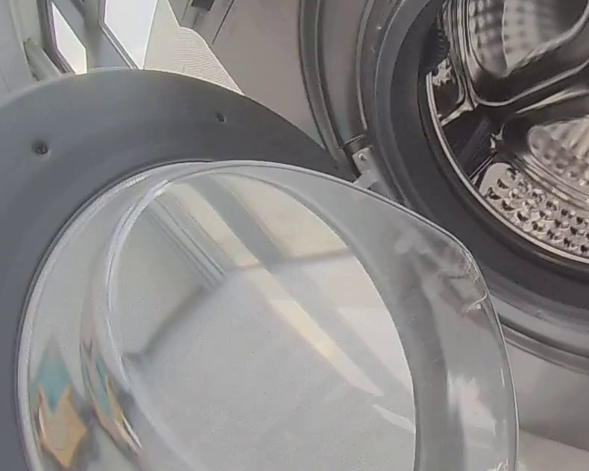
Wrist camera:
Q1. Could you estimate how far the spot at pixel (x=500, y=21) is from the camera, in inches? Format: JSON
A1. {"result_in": 18.6}

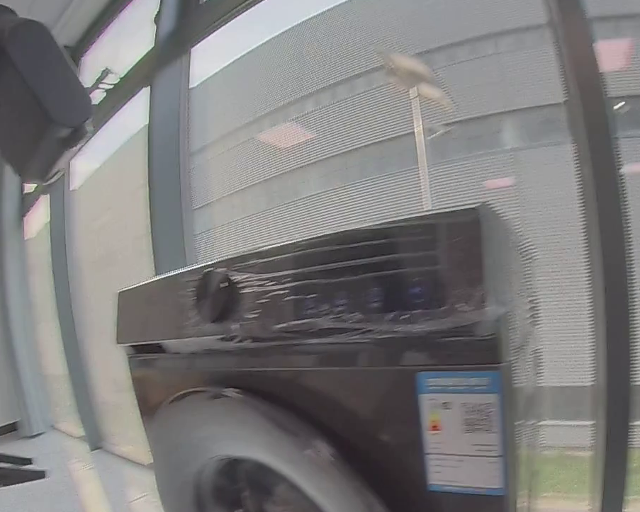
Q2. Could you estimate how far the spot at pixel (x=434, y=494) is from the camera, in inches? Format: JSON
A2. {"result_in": 10.2}

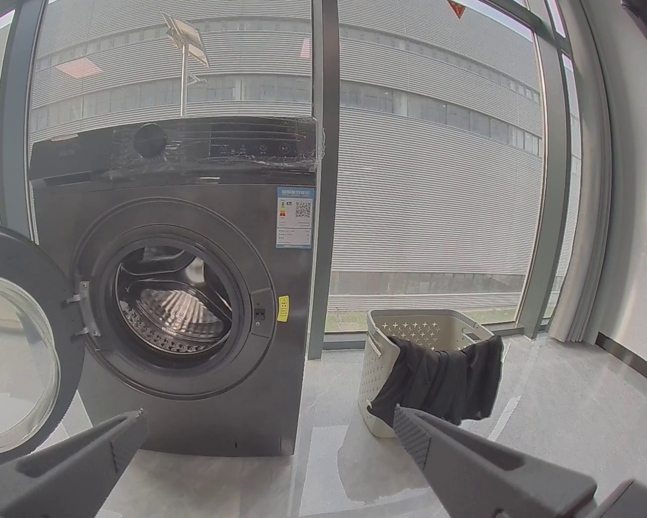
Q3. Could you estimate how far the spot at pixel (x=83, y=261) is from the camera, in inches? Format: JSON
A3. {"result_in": 15.1}

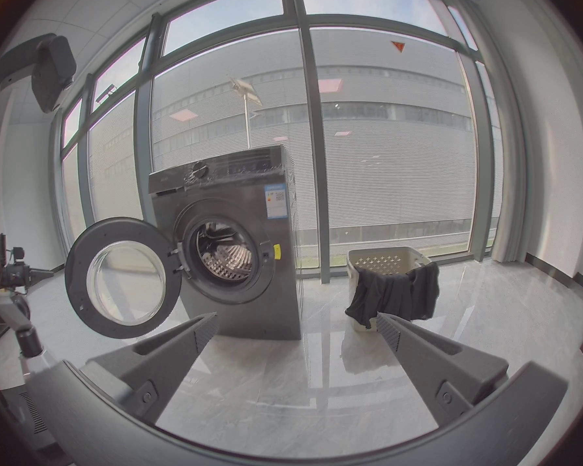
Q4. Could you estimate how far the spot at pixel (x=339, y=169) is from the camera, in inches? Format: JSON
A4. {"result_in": 43.5}

